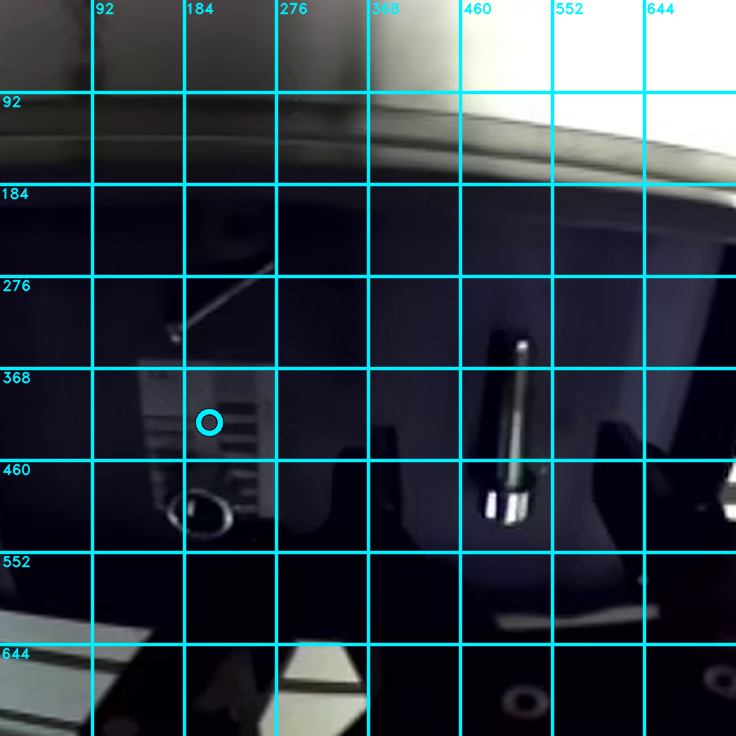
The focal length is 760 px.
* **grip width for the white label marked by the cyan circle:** 36 mm
